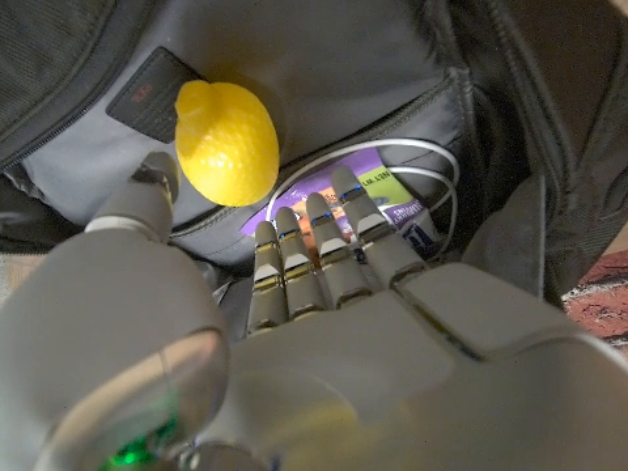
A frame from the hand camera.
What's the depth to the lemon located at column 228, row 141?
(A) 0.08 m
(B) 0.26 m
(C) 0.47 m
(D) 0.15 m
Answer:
(D) 0.15 m
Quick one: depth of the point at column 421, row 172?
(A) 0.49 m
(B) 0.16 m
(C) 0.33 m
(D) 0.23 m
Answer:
(D) 0.23 m
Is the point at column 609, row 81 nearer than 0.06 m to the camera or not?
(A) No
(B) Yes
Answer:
(A) No
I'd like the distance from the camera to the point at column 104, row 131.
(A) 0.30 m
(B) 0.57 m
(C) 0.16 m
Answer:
(C) 0.16 m
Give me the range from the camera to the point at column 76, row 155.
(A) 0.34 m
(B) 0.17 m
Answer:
(B) 0.17 m
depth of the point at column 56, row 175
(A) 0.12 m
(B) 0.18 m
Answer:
(B) 0.18 m
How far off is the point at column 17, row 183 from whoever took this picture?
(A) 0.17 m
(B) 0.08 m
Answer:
(A) 0.17 m
